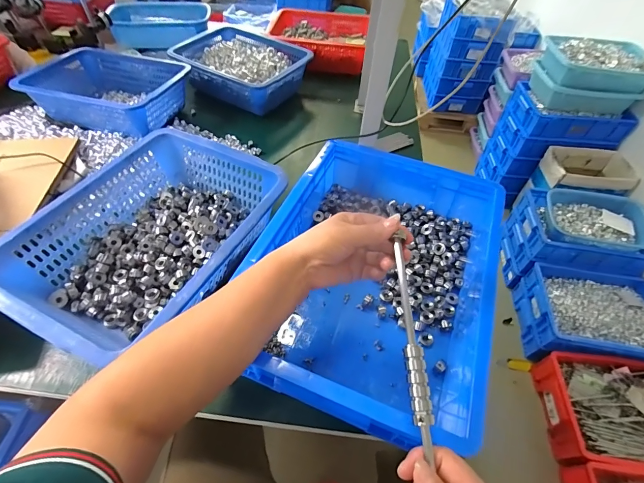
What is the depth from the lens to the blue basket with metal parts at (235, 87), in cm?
86.9
